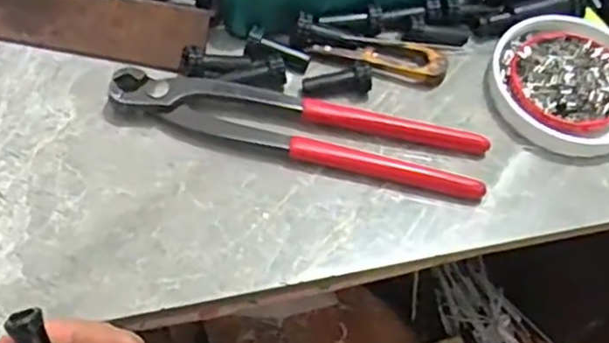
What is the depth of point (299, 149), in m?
0.358
